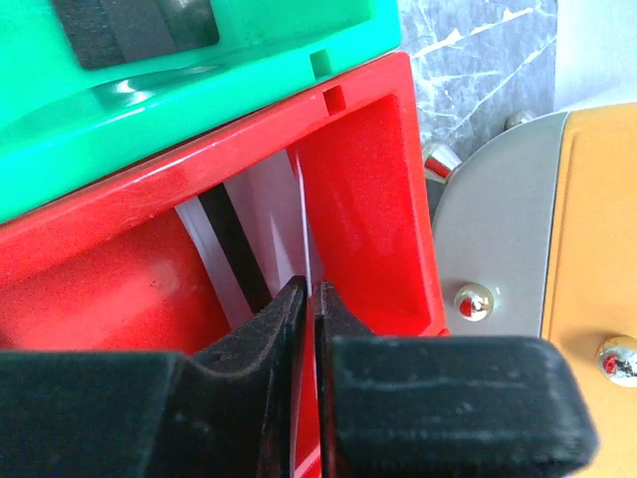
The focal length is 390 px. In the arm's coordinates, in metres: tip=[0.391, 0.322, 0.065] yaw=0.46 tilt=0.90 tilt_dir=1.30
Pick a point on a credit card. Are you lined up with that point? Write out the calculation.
Credit card: at (275, 199)
Spot straight below the gripper: (252, 250)
Gap right in the image: about 0.013 m
Gap up in the image: about 0.022 m
Image right, in the arm's axes = (cos(yaw), sin(yaw)) = (cos(0.46), sin(0.46)) = (0.896, 0.444)
Image up, in the arm's axes = (-sin(yaw), cos(yaw)) = (-0.444, 0.896)
Move = gap right * image right + gap up * image up = 0.013 * (0.896, 0.444) + 0.022 * (-0.444, 0.896) = (0.002, 0.025) m
New position = tip + move = (0.391, 0.322) + (0.002, 0.025) = (0.393, 0.347) m
Length of the move = sqrt(0.002^2 + 0.025^2) = 0.025 m
Lined up (within 0.02 m)? 0.025 >= 0.02, so no
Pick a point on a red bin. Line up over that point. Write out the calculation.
Red bin: at (373, 199)
Spot straight below the gripper: (252, 250)
Gap right in the image: about 0.024 m
Gap up in the image: about 0.029 m
Image right, in the arm's axes = (cos(yaw), sin(yaw)) = (cos(0.46), sin(0.46)) = (0.896, 0.444)
Image up, in the arm's axes = (-sin(yaw), cos(yaw)) = (-0.444, 0.896)
Move = gap right * image right + gap up * image up = 0.024 * (0.896, 0.444) + 0.029 * (-0.444, 0.896) = (0.009, 0.037) m
New position = tip + move = (0.391, 0.322) + (0.009, 0.037) = (0.400, 0.359) m
Length of the move = sqrt(0.009^2 + 0.037^2) = 0.038 m
Lined up before moving (within 0.02 m)? 0.038 >= 0.02, so no
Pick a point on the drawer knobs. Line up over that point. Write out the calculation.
Drawer knobs: at (473, 301)
Spot straight below the gripper: (252, 250)
Gap right in the image: about 0.119 m
Gap up in the image: about -0.043 m
Image right, in the arm's axes = (cos(yaw), sin(yaw)) = (cos(0.46), sin(0.46)) = (0.896, 0.444)
Image up, in the arm's axes = (-sin(yaw), cos(yaw)) = (-0.444, 0.896)
Move = gap right * image right + gap up * image up = 0.119 * (0.896, 0.444) + (-0.043) * (-0.444, 0.896) = (0.126, 0.014) m
New position = tip + move = (0.391, 0.322) + (0.126, 0.014) = (0.517, 0.336) m
Length of the move = sqrt(0.126^2 + 0.014^2) = 0.127 m
Lined up before moving (within 0.02 m)? 0.127 >= 0.02, so no
